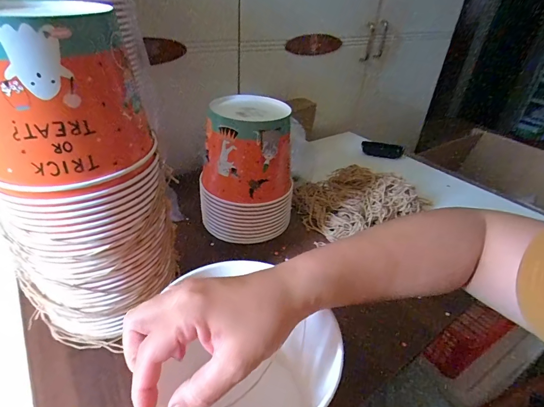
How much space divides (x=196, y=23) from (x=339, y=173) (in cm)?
47.2

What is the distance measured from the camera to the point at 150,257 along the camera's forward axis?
392mm

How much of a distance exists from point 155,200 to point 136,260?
73 mm

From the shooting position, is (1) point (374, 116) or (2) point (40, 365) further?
(1) point (374, 116)

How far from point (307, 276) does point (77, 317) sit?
0.974 ft

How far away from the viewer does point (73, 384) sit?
35.5 centimetres

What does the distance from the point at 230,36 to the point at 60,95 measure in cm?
55.9

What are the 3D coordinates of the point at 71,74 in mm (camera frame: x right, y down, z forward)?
(-160, -103, 256)

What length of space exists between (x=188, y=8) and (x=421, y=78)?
0.563 m

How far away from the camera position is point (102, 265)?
34.7cm

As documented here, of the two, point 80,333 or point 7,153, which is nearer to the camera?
point 7,153

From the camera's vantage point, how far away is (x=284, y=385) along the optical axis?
0.370 metres

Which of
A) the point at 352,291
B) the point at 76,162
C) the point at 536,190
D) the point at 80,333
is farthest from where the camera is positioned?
the point at 536,190

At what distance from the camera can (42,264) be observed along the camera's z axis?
1.105ft

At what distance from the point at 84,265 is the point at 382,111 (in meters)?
0.872

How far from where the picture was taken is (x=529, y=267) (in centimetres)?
25.5

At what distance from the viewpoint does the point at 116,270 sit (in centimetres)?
36.0

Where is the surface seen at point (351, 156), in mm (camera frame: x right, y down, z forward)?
(236, -140, 961)

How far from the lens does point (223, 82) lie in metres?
0.854

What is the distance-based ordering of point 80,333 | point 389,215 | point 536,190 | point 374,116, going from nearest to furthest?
point 80,333, point 389,215, point 536,190, point 374,116

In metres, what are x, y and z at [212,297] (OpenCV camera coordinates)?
(-0.039, 0.061, 0.212)

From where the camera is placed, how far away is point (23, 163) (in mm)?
276

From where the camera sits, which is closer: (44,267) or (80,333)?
(44,267)
